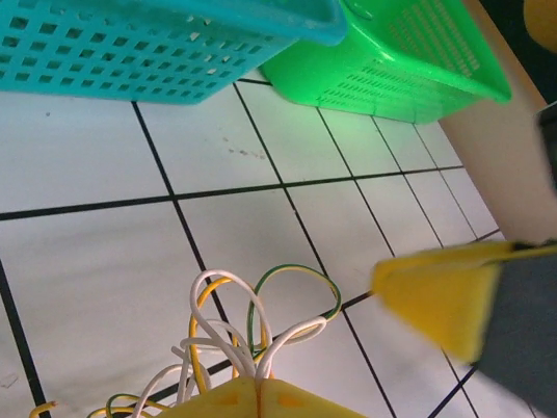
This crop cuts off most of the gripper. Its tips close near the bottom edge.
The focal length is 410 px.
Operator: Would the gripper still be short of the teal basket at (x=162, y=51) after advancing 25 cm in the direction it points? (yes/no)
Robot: No.
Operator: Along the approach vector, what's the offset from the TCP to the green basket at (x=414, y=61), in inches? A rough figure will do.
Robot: 11 in.
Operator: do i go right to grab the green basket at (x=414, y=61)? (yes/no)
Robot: Yes.
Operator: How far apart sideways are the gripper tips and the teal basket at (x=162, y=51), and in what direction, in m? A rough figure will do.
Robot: 0.04 m left.
